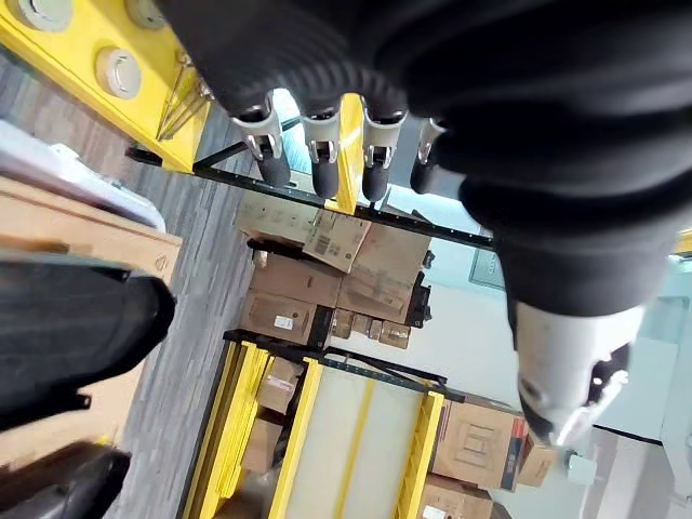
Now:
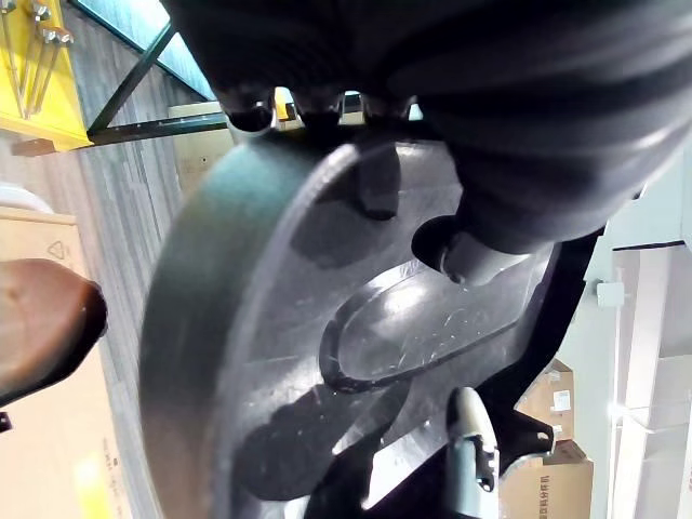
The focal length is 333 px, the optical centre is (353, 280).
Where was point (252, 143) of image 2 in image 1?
moved
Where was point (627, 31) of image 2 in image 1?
moved
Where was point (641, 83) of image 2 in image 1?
moved
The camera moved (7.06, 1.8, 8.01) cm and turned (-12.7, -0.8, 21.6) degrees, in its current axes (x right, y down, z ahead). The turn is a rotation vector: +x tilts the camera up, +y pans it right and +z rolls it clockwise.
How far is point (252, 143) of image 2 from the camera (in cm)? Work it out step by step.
Match in image 1: it moved, so can't triangulate
Depth: about 11.6 cm
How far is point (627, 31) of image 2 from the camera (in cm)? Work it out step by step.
Match in image 1: it moved, so can't triangulate
Depth: about 6.3 cm
